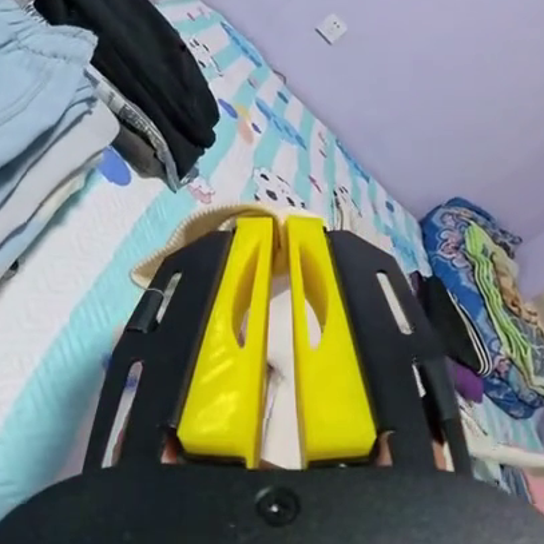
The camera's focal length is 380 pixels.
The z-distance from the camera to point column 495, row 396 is 5.1 ft.
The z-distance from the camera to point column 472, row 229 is 6.8 ft.
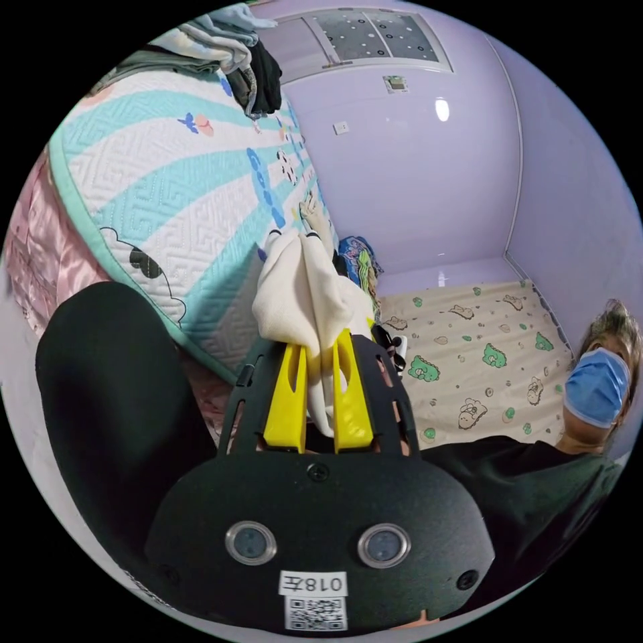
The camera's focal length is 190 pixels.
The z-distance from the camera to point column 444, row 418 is 4.6 ft.
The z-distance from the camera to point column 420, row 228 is 6.7 ft.
